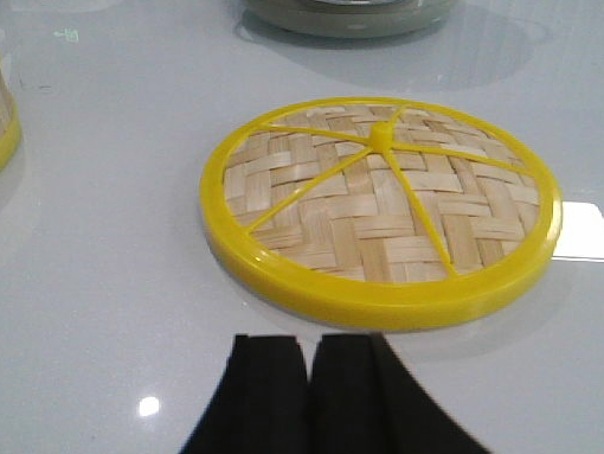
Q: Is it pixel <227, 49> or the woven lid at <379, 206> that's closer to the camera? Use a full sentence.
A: Of the two, pixel <227, 49> and the woven lid at <379, 206>, the one nearest the camera is the woven lid at <379, 206>.
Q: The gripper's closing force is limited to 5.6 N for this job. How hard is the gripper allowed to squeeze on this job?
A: Up to 5.6 N
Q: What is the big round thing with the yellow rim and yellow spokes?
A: A woven lid or cover
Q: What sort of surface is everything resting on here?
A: Everything rests on a smooth, shiny, light grey surface.
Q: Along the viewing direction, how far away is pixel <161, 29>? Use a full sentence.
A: Relative to the camera, pixel <161, 29> sits at a depth of 60.5 centimetres.
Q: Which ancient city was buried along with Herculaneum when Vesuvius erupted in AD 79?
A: Pompeii was buried by that eruption too.
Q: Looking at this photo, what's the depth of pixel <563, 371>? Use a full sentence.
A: The camera sees pixel <563, 371> at a depth of 27.9 centimetres.
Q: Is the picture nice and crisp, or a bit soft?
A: The picture is a bit soft and grainy, though the main object is still easy to make out.
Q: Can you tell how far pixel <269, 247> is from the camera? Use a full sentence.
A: The camera sees pixel <269, 247> at a depth of 31.3 centimetres.
